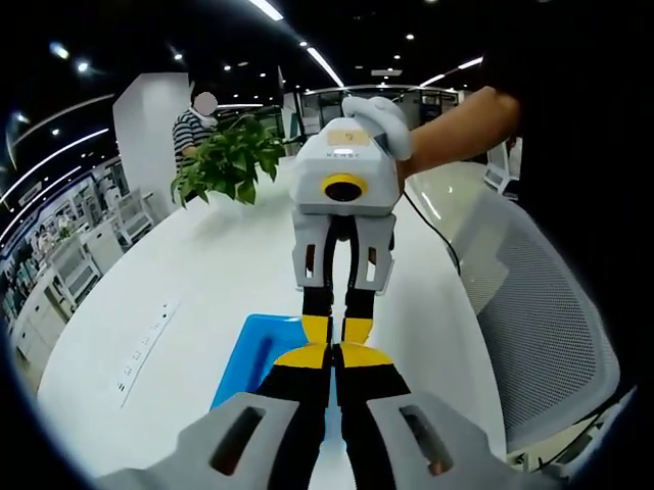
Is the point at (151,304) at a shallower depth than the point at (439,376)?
no
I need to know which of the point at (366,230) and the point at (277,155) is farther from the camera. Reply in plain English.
I think the point at (277,155).
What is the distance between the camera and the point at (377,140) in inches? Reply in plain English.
4.9 inches or so.
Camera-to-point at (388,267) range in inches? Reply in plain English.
Close to 6.4 inches.
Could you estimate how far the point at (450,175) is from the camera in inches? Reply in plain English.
I'd say 134.3 inches.
